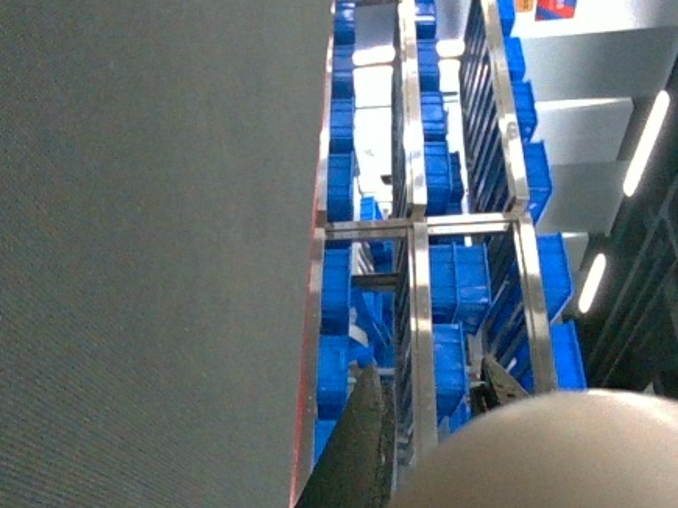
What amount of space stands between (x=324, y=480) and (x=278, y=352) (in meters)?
0.601

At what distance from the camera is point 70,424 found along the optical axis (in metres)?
0.282

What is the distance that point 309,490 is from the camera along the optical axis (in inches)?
3.20

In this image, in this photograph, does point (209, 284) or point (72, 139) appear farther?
point (209, 284)

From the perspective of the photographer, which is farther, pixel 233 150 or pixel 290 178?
pixel 290 178

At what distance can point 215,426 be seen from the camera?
18.47 inches

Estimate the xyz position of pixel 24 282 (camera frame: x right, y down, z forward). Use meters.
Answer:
(-0.123, 0.011, 0.251)

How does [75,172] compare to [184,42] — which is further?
[184,42]

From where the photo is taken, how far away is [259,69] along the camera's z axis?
627 millimetres

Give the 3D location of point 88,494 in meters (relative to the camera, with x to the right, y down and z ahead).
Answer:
(-0.115, 0.110, 0.294)

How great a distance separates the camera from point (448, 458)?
8.7 cm

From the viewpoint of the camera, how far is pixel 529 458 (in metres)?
0.080

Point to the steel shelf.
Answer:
[416, 226]

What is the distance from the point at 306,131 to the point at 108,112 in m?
0.553

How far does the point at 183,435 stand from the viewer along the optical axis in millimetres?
405

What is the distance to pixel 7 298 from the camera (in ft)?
0.792
